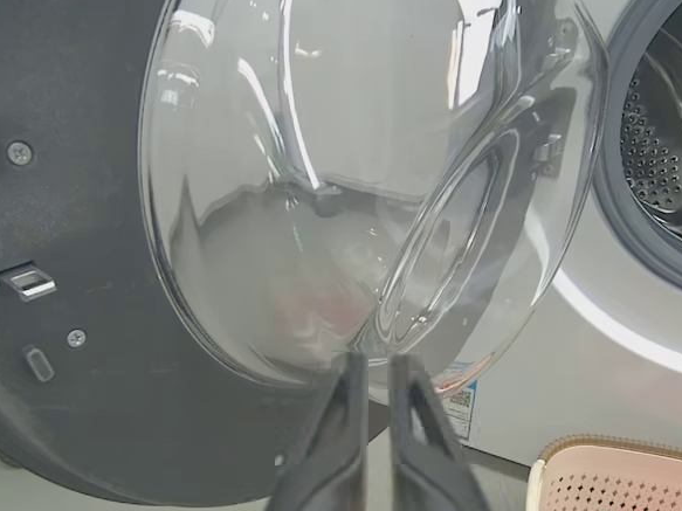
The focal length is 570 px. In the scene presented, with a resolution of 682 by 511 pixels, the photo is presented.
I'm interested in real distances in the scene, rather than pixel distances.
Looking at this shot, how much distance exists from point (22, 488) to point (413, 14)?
0.70 metres

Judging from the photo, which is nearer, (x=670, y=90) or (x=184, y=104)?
(x=184, y=104)

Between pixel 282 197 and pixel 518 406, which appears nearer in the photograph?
pixel 282 197

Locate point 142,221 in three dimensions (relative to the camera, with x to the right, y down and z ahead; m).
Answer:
(-0.076, -0.012, 0.231)

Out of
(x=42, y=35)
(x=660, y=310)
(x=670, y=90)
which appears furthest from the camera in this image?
(x=670, y=90)

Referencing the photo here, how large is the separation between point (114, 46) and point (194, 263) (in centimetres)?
8.6

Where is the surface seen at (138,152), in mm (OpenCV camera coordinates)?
(-74, -37, 223)

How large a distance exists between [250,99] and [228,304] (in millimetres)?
89

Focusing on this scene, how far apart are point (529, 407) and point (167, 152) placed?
532mm

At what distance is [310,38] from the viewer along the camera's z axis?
0.802 feet

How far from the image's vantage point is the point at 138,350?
0.800 feet

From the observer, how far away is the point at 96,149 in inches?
8.32

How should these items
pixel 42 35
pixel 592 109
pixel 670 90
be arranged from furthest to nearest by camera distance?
pixel 670 90, pixel 592 109, pixel 42 35

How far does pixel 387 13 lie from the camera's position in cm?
26.2

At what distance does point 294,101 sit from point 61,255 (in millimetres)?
108

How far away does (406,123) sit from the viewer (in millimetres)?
275

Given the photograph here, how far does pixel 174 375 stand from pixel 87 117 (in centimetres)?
11.6

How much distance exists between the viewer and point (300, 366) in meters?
0.29

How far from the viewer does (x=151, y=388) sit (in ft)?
0.83

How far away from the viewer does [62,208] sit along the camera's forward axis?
208mm

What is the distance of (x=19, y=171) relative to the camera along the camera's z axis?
195 mm

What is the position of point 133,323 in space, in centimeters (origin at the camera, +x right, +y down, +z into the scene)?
(-8.4, 2.9, 23.9)

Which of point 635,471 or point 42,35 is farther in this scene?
point 635,471
